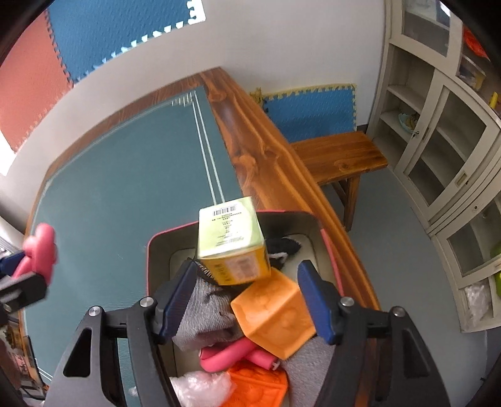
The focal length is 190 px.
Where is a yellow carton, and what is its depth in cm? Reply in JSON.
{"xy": [232, 248], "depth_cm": 12.3}
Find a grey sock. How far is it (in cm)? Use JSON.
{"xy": [209, 321], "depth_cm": 13.7}
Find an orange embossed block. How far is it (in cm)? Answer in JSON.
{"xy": [272, 314], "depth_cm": 12.0}
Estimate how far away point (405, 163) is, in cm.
88.5
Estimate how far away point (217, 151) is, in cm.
31.7
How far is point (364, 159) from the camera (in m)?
0.643
